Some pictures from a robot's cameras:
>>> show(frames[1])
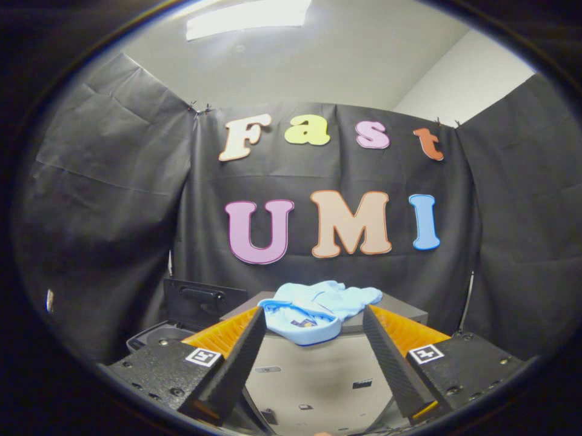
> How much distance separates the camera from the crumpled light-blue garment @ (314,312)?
0.280 m
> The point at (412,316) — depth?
0.257 m
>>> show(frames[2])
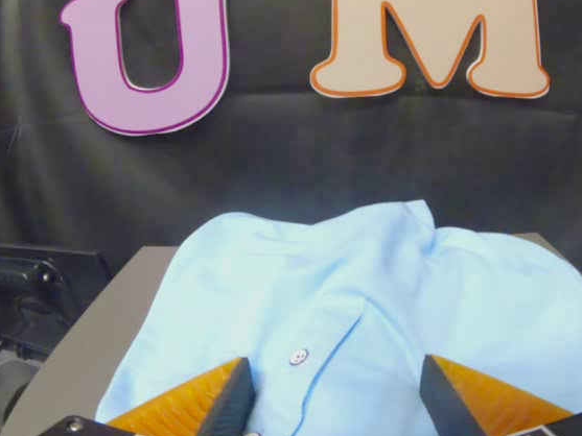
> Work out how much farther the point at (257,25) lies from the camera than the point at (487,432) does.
0.279 m
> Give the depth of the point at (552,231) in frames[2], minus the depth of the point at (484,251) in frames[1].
-0.182 m
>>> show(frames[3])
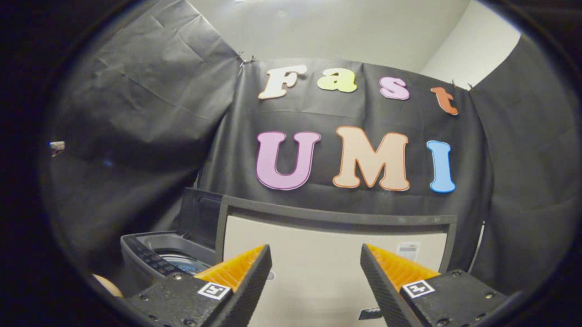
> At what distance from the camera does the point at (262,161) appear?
0.832 m
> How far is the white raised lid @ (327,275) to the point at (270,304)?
0.115 m
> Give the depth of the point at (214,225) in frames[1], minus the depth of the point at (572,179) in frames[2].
0.436 m
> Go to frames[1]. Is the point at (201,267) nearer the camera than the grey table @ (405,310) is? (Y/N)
N
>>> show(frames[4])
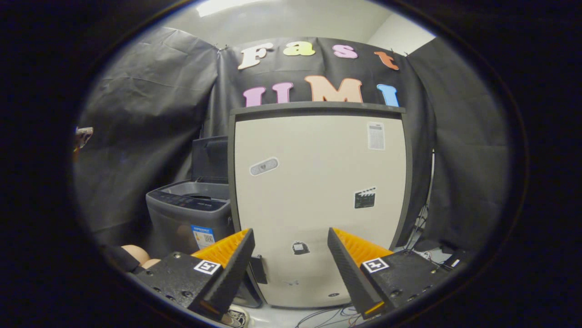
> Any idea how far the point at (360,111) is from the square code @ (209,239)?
0.471 m
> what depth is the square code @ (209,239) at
0.289 m
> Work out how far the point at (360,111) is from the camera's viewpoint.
0.246 m
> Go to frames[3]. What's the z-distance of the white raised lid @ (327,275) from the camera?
0.200 m
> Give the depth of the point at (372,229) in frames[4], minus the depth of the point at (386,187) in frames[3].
-0.404 m
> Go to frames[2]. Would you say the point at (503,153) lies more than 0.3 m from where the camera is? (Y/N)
Y
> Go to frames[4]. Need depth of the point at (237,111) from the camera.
0.263 m
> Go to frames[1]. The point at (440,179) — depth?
0.780 m
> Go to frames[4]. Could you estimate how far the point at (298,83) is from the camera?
0.702 m
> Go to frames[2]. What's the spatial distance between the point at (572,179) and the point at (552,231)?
0.110 m
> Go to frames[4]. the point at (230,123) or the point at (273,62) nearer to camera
The point at (230,123)
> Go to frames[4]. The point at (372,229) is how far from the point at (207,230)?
0.372 m
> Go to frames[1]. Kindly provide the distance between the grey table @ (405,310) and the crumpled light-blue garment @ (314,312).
0.184 m
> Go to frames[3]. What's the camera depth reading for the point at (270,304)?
0.198 m
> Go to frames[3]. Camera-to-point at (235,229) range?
0.253 m
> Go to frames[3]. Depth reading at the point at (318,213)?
0.231 m
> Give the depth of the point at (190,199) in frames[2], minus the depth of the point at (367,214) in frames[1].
-0.262 m
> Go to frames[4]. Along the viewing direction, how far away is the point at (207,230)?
0.288 m
